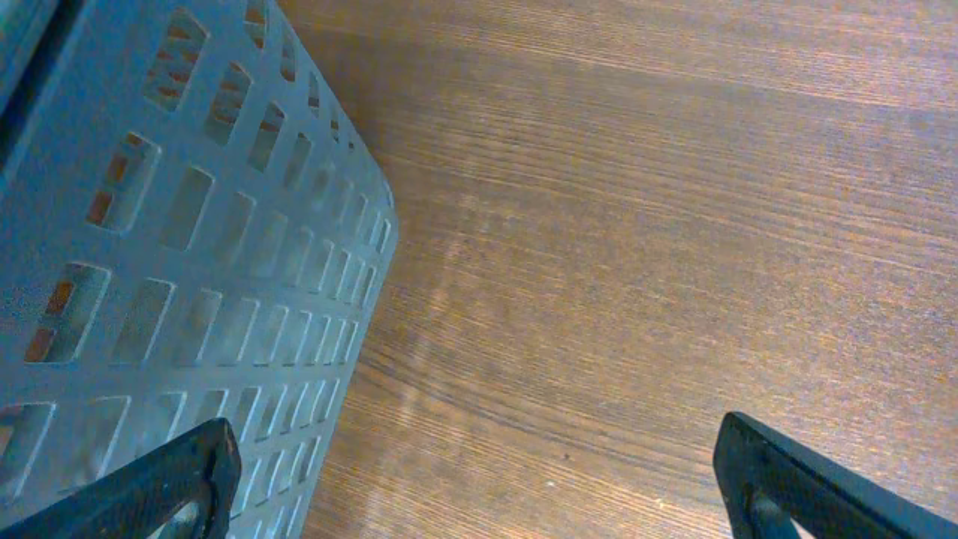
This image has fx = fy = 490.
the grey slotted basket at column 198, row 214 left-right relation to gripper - left
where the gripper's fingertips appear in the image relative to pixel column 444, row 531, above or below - above
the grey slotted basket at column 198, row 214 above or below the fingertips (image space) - above
